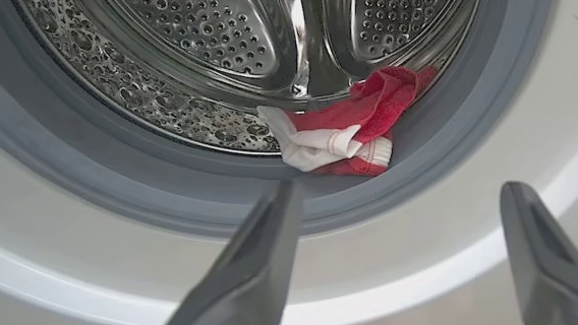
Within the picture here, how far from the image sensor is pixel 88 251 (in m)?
0.336

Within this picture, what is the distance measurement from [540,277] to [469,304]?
282 millimetres

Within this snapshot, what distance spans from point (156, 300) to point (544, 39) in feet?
0.962

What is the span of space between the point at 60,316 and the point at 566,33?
354 mm

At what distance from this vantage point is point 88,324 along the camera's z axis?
0.359m

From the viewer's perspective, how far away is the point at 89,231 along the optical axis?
0.329 meters

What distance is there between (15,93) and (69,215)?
74mm

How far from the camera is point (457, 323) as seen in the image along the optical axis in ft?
1.132

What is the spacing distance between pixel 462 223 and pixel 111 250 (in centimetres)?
21.9

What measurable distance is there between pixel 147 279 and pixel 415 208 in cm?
17.6

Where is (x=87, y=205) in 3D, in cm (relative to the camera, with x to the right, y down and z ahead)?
(-11.3, 2.5, 32.1)

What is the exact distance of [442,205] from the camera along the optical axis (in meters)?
0.307

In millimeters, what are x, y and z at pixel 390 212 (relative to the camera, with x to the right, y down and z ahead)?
(64, 32, 311)

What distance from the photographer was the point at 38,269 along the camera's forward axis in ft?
1.134

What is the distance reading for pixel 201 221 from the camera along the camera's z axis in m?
0.327

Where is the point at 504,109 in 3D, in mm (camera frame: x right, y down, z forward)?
(125, -31, 273)

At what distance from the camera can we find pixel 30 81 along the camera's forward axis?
32.0 cm

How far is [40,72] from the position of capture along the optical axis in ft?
1.100
